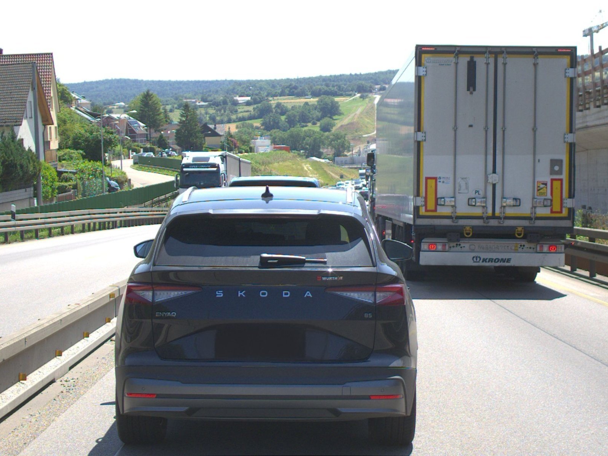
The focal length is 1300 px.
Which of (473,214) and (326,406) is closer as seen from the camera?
(326,406)

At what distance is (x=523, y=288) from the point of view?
22.4 meters

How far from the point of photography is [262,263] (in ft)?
23.1

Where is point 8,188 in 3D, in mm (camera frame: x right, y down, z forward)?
(-17099, -2263, 75152)

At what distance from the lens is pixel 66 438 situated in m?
8.46

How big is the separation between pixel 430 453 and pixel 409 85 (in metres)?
18.2

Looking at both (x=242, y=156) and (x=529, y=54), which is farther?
(x=242, y=156)

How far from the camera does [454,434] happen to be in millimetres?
8606

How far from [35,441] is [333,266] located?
8.20 feet

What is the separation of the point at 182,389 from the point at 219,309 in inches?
18.4

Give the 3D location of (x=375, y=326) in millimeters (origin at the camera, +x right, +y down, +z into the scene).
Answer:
(384, 525, 6986)

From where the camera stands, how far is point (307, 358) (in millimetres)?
6960

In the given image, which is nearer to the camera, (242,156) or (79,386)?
(79,386)

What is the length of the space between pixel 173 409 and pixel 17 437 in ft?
6.31

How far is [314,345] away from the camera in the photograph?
276 inches

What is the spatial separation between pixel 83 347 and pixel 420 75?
38.2ft

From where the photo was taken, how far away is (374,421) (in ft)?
22.9

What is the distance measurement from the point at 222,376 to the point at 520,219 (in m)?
14.1

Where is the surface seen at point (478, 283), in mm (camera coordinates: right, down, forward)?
(3132, 992, 23349)

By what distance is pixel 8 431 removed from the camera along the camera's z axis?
8.65 metres

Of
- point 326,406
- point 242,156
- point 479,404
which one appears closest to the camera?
point 326,406

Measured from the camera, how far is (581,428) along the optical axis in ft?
29.3

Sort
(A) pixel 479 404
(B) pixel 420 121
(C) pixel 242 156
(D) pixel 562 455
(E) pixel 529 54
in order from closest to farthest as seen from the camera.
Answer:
(D) pixel 562 455, (A) pixel 479 404, (E) pixel 529 54, (B) pixel 420 121, (C) pixel 242 156
